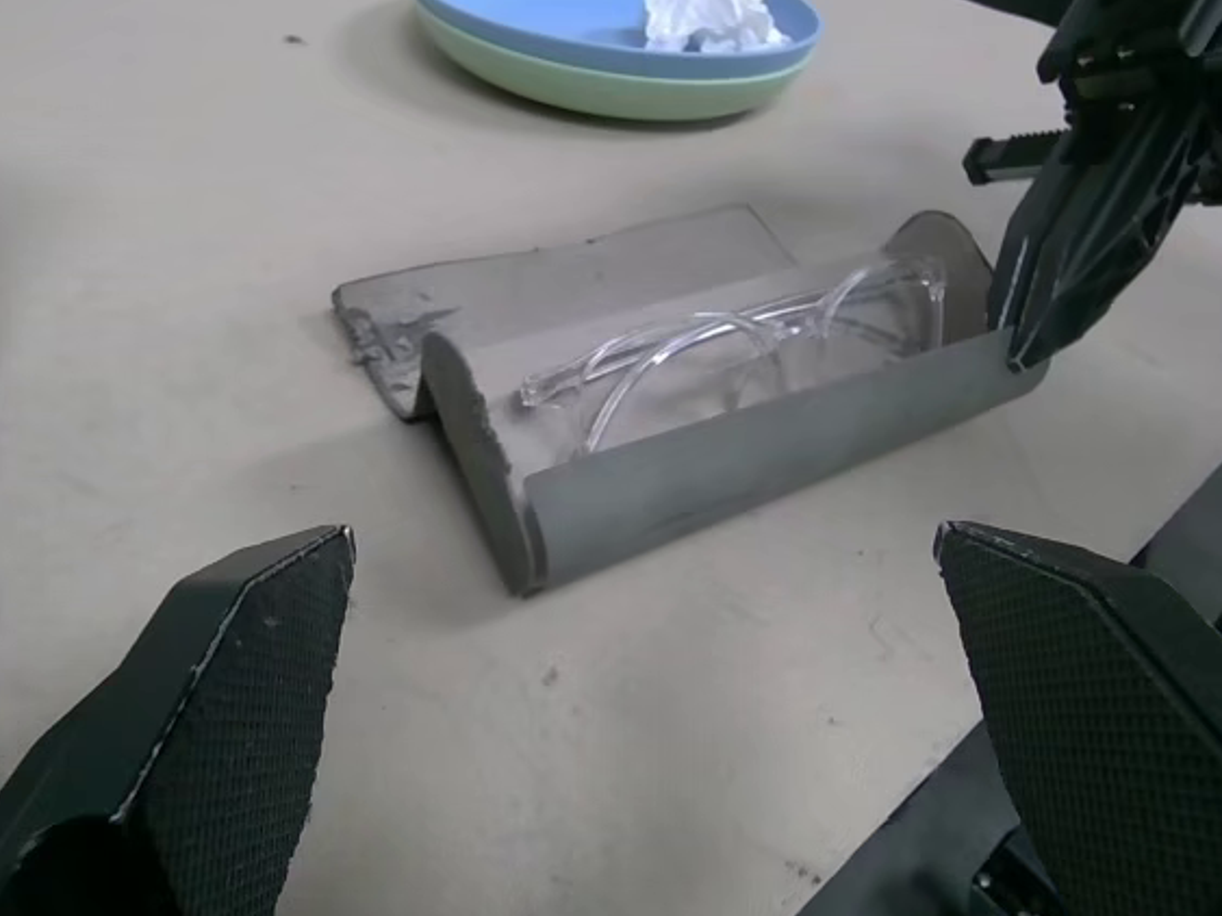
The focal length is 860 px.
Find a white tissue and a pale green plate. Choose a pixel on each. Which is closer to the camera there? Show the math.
White tissue: pixel (715, 11), depth ≈ 37.7 cm
Pale green plate: pixel (576, 87), depth ≈ 33.9 cm
Depths: 33.9 < 37.7
Closer: pale green plate
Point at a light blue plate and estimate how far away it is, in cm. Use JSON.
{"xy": [556, 9], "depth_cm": 42.4}
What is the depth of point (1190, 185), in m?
0.211
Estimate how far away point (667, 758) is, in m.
0.155
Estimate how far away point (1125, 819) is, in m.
0.068
